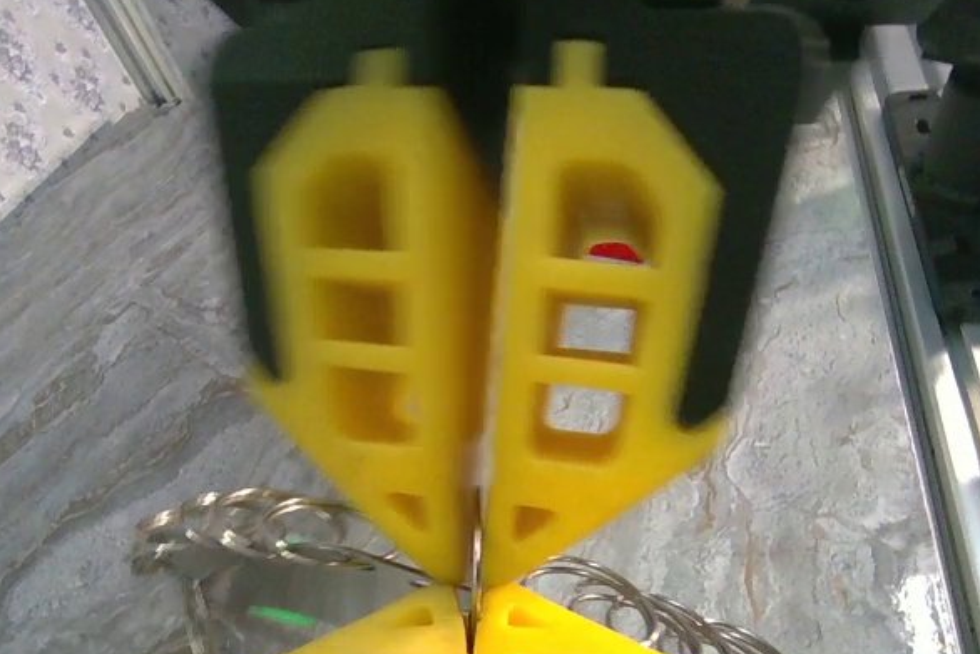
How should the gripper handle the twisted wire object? Grip it gently on one strand and lift slowly so the thin wire doesn't bend or snag.
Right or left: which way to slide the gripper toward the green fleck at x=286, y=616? Left
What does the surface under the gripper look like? It is a grey surface with streaky, marble-like veins.
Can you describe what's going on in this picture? Yellow gripper jaws with cut-out holes and dark backing fill the middle of the view, with a metal wire between their tips. Twisted and looped wire spreads out to both sides near the bottom. A patterned panel shows in the top left corner, and a metal-edged frame runs down the right side.
